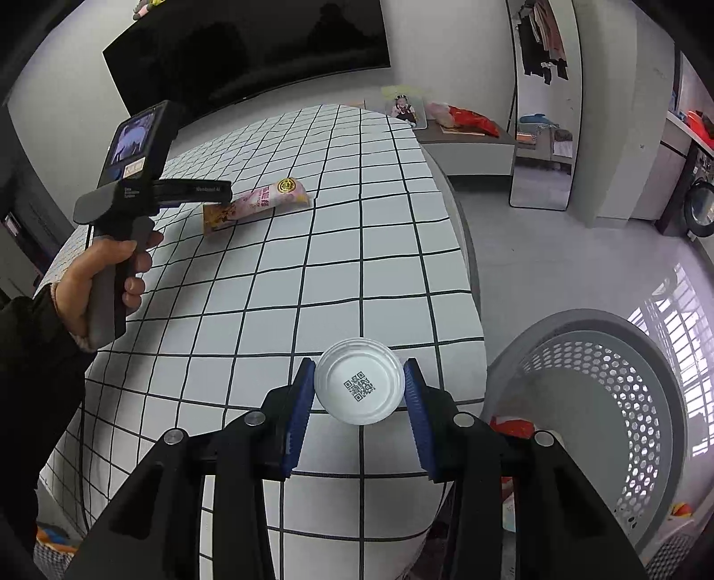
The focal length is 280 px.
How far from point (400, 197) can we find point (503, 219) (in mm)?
1226

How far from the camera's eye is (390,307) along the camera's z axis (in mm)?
184

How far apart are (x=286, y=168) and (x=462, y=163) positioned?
1090 millimetres

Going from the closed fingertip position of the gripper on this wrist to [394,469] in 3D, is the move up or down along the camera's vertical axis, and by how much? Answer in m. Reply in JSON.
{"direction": "down", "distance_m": 0.051}

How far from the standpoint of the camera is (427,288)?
0.614ft

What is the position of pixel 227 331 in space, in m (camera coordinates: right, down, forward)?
(-0.102, 0.021, 0.196)

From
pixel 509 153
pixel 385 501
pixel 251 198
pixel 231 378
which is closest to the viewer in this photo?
pixel 385 501

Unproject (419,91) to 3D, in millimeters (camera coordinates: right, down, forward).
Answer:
(290, -1012, 995)

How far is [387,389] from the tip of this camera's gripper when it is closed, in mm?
14

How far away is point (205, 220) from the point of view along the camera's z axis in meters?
0.258

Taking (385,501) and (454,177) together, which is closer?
(385,501)

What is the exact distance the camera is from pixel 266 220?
10.51 inches

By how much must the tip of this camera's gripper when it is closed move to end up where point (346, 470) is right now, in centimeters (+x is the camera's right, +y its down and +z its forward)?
(-0.8, 5.4, 0.1)

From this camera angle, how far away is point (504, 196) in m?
1.302

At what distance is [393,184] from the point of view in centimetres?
26.4

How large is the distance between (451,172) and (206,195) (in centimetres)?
124.3

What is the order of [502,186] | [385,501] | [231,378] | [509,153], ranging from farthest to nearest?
[502,186] → [509,153] → [231,378] → [385,501]

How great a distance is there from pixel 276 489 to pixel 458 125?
1.411 metres

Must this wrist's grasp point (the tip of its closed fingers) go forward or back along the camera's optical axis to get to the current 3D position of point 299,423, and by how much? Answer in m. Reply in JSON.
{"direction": "back", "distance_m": 0.045}

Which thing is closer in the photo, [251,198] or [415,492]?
[415,492]

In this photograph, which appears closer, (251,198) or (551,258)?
(251,198)

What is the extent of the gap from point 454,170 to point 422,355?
4.160 feet

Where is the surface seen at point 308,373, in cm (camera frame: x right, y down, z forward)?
(-2.1, 2.8, 10.9)

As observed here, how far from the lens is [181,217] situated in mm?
320

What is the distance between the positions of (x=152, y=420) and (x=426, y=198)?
31.4 centimetres

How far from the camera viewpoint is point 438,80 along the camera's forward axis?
944 mm

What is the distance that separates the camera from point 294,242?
23.8 centimetres
